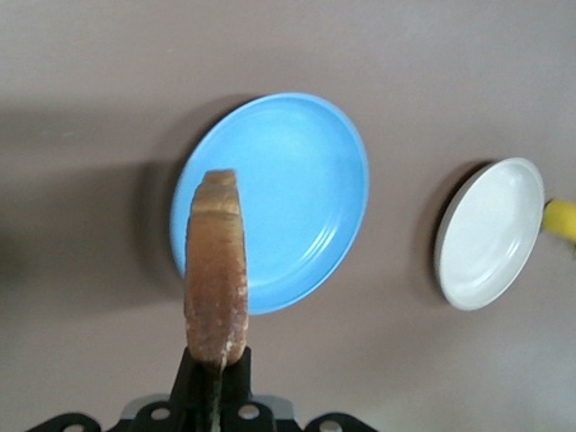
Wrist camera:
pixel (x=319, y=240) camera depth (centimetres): 49.2
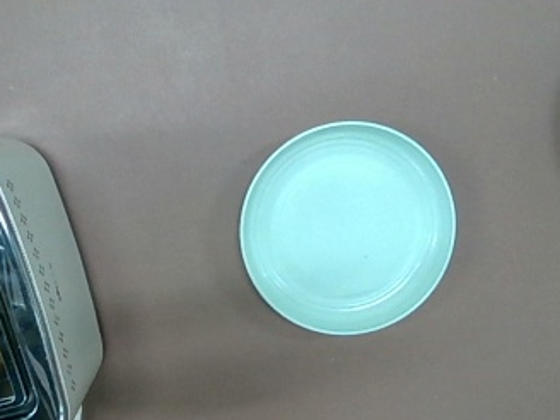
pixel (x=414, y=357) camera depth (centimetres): 66.8
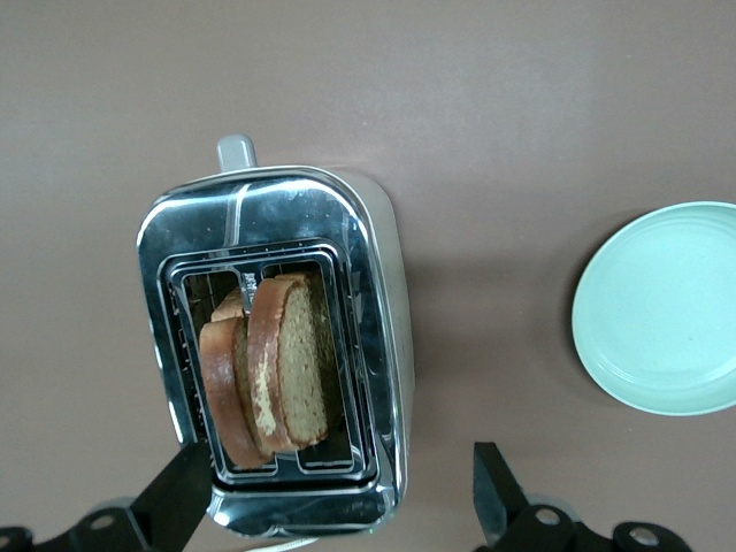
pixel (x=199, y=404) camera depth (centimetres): 29.7
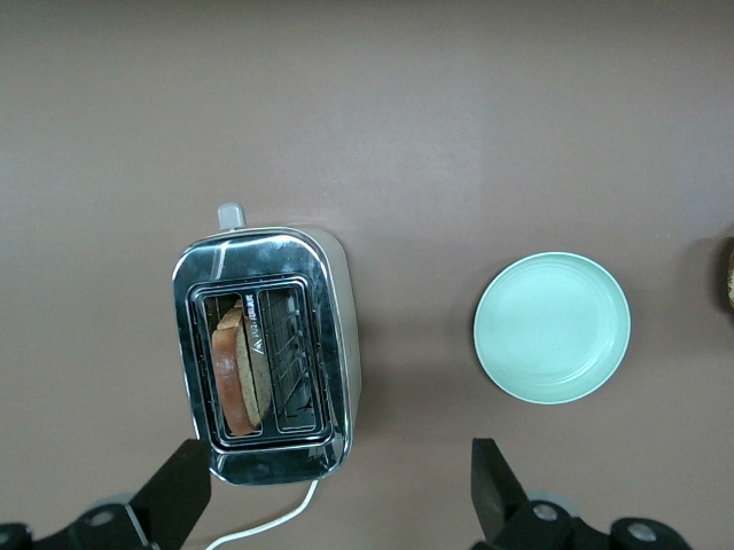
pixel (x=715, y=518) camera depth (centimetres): 61.0
